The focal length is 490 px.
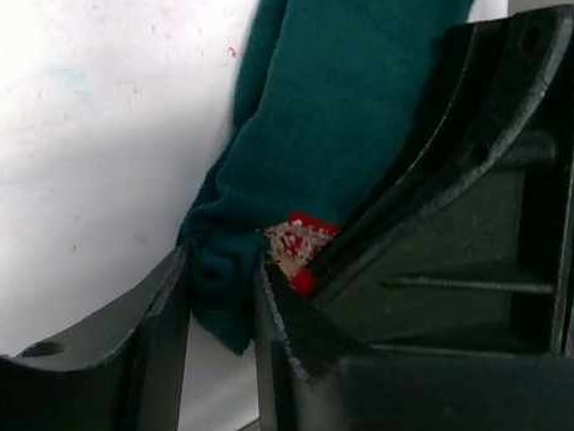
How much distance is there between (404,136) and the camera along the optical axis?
187 mm

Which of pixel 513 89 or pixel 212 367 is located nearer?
pixel 513 89

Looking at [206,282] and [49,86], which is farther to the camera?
[206,282]

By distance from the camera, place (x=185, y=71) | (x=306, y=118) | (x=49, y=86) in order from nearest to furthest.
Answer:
(x=49, y=86), (x=185, y=71), (x=306, y=118)

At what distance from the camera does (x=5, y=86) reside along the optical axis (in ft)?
0.390

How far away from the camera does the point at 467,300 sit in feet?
0.518

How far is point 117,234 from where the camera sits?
140 mm

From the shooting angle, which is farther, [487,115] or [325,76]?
[325,76]

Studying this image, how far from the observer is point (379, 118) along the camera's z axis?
182 mm

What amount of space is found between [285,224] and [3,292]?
85 millimetres

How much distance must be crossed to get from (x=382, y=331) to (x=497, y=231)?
4.6 centimetres

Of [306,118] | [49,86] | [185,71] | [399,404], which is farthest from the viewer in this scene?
[306,118]

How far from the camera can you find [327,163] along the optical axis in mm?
170

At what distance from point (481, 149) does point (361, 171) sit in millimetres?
44

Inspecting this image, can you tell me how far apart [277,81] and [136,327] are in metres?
0.100

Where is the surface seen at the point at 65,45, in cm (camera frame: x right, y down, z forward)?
(-6.0, -4.6, 12.5)

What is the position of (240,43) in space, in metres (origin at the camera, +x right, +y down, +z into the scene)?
(-0.015, -0.055, 0.153)

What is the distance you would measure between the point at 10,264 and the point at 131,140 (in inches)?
1.87

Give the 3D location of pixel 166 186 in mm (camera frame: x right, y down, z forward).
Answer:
(-37, -9, 147)

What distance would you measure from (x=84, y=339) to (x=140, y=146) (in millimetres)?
75

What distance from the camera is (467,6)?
19.6 centimetres

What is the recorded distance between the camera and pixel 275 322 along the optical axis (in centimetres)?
9.2

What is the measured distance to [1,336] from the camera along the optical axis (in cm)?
12.7
